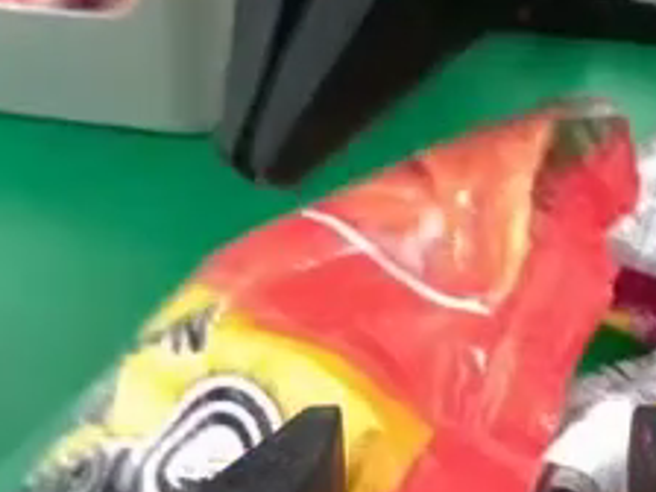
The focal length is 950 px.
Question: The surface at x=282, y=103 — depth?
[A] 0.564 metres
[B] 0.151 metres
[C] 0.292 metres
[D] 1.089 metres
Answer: B

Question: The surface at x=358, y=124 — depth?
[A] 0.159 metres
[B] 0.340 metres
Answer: A

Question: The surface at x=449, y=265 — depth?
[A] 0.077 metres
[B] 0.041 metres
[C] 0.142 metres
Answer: C

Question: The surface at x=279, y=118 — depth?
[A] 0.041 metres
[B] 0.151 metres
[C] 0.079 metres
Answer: B

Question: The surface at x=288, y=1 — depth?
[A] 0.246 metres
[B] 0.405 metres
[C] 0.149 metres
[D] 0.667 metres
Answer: C

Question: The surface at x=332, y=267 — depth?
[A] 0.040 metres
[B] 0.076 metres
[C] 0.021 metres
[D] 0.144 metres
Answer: D

